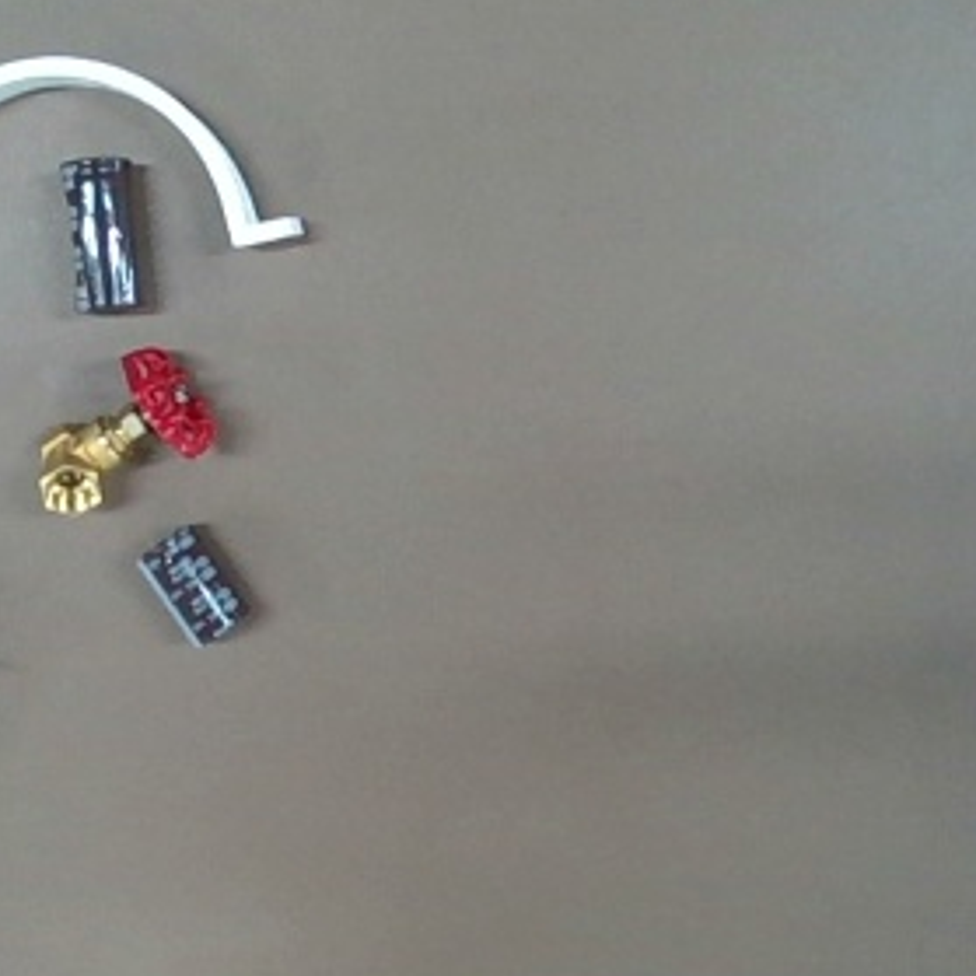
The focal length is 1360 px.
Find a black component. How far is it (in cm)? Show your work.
Location: (103, 187)
Endpoints: (96, 157), (113, 314)
Span in pixels = √((113 - 96)² + (314 - 157)²) = 158 px
True span ≈ 6.4 cm
Distance = focal length × true span / span in pixels = 1360 × 6.4 / 158 = 55.1 cm
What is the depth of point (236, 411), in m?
0.590
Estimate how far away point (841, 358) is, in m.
0.574
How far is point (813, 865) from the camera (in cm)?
61.5
